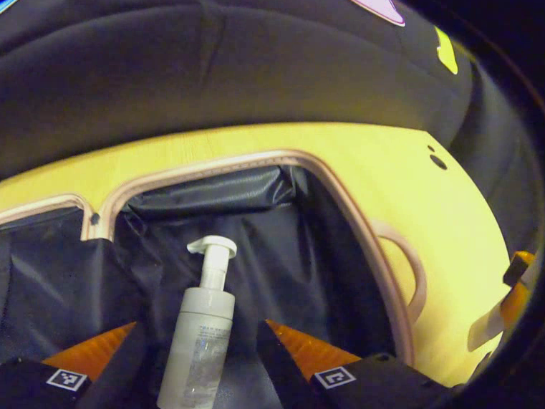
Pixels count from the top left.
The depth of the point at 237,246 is 23.5cm.
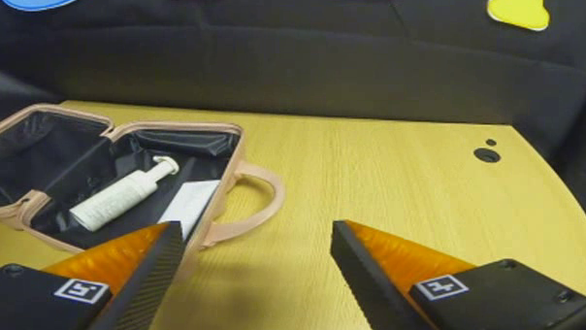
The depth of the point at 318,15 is 43.1cm.
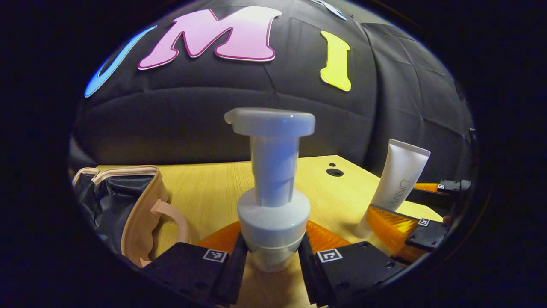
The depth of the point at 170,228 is 14.3cm.
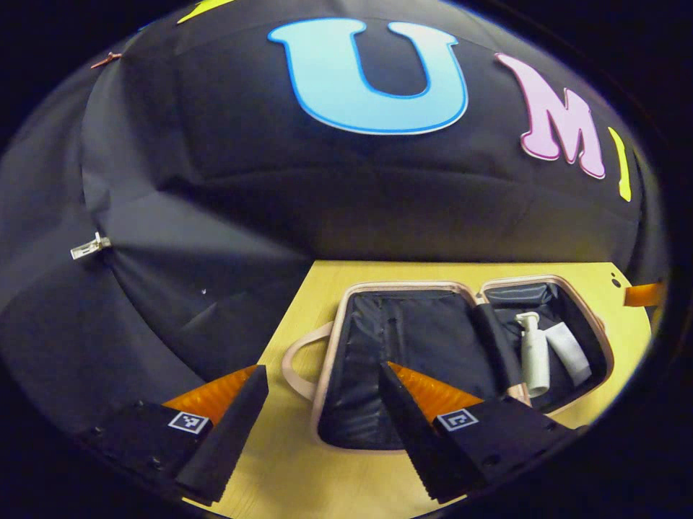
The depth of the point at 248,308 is 59.1cm.
